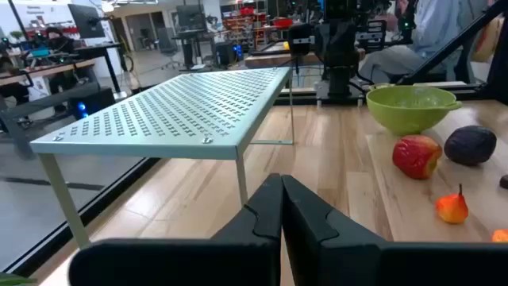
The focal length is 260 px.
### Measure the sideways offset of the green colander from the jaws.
25.0 cm right

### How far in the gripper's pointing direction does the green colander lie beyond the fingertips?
Roughly 33.5 cm

